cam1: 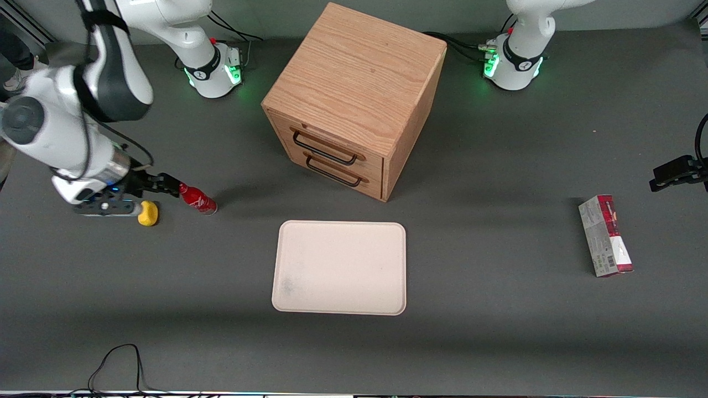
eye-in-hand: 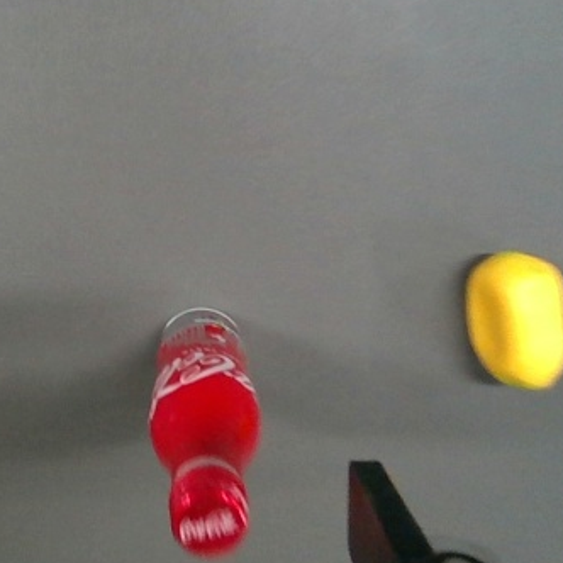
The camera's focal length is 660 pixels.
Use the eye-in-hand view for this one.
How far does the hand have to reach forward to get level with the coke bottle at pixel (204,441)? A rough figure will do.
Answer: It's 9 cm.
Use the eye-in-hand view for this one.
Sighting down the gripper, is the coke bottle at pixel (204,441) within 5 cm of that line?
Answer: yep
